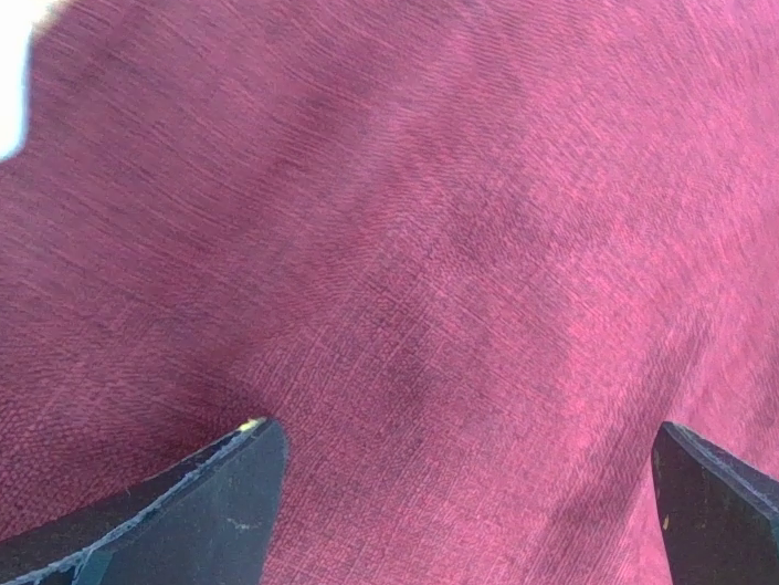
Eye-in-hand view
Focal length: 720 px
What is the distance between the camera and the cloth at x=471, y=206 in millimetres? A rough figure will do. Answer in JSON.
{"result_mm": 174}
